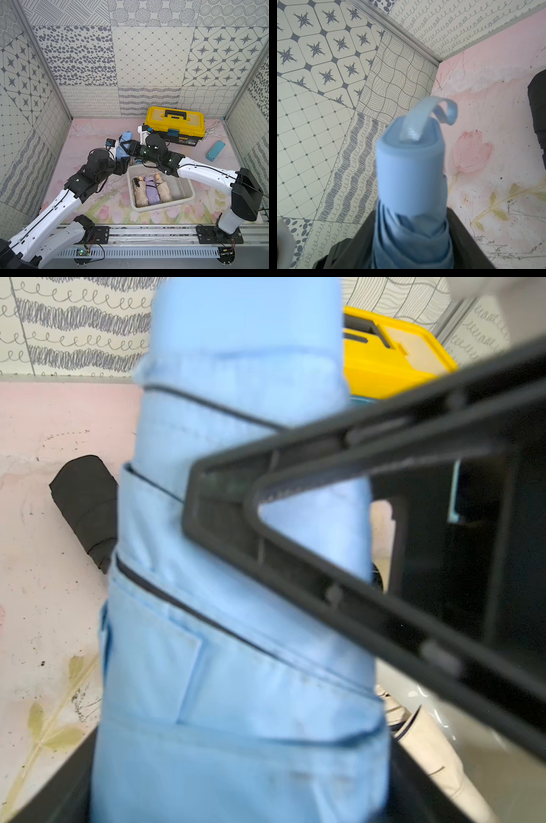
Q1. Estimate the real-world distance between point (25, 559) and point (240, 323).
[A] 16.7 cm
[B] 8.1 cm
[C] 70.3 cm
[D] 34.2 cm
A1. [D]

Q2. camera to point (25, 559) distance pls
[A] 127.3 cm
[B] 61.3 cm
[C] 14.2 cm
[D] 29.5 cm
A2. [D]

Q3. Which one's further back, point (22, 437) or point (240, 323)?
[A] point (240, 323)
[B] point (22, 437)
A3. [B]

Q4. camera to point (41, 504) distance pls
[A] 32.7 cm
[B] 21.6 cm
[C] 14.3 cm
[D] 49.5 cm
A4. [A]

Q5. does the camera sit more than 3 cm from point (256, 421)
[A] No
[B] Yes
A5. [B]

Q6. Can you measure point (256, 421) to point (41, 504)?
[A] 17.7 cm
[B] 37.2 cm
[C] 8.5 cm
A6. [B]

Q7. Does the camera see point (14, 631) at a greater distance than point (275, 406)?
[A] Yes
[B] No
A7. [A]

